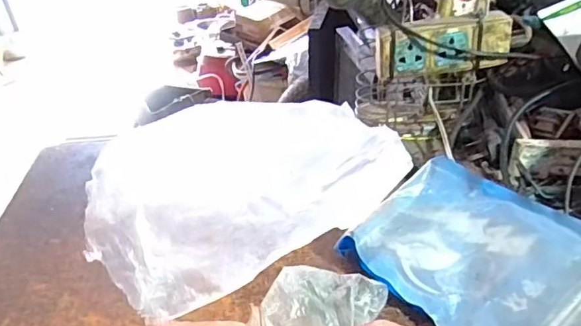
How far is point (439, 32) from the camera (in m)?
0.529
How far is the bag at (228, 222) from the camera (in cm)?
46.7
